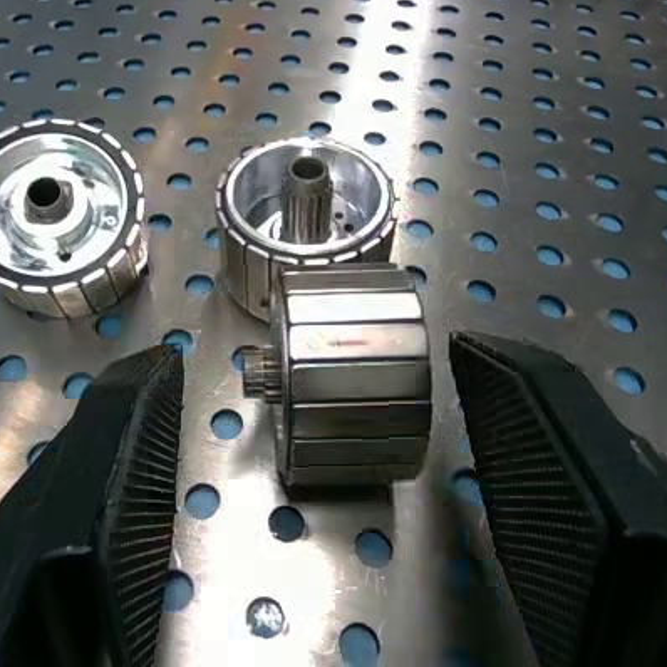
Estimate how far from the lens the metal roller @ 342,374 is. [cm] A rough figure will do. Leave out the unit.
10
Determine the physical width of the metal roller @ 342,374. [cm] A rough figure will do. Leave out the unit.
3
